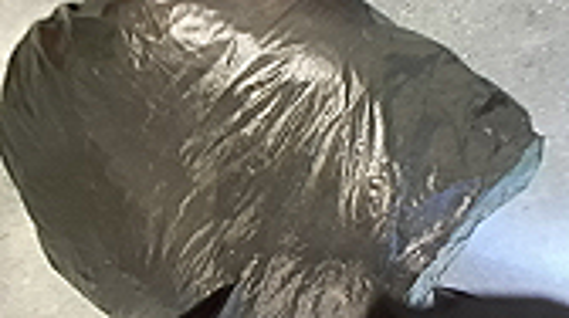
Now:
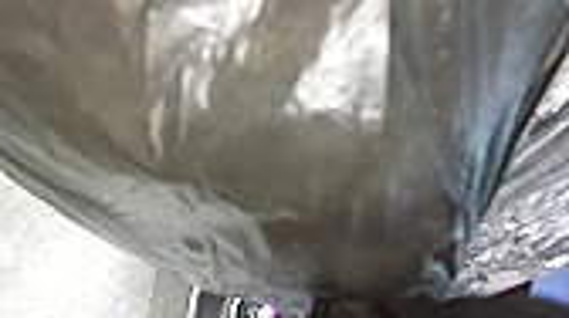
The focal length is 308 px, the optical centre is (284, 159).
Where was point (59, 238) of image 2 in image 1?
out of view
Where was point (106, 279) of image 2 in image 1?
out of view
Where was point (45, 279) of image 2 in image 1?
out of view
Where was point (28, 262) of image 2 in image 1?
out of view
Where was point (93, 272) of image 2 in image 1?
out of view
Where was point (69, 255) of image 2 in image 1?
out of view
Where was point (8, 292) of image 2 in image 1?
out of view
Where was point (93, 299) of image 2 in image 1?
out of view
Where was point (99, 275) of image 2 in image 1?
out of view
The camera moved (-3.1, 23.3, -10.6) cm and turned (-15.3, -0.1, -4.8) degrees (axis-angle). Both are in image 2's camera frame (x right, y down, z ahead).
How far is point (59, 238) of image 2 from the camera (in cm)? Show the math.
Match in image 1: out of view, so can't triangulate
Estimated depth ≈ 47.5 cm
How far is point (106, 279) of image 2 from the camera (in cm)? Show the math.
Match in image 1: out of view, so can't triangulate
Estimated depth ≈ 52.0 cm
